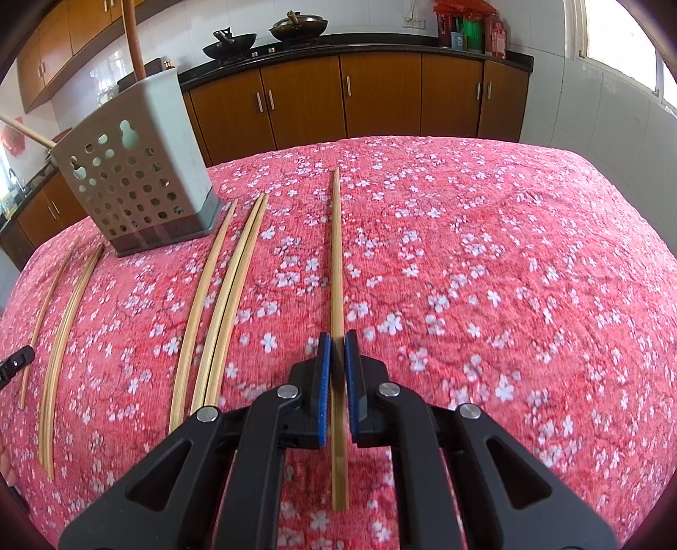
In this picture, how far from the camera is the perforated utensil holder at (140, 177)? Reply in plain English. It's about 5.9 inches away.
What's the camera's distance to the spot at (371, 56)? Reply in plain English. Somewhere near 36.0 inches.
What distance is the spot at (400, 277) from the camera at? Reply in plain English. The camera is 6.0 inches from the spot at (400, 277).
Farther one, the spot at (367, 85) or the spot at (389, 132)? Reply in plain English. The farther one is the spot at (389, 132).
How much distance separates the camera from the spot at (312, 265)? Reply in plain English. It's about 6.6 inches away.
Which has more distance from the camera: the spot at (194, 351) or the spot at (370, 110)? Reply in plain English. It would be the spot at (370, 110).
Between the perforated utensil holder at (140, 177) and the spot at (370, 110), how far is it? Reply in plain English. 50.9 inches or so.
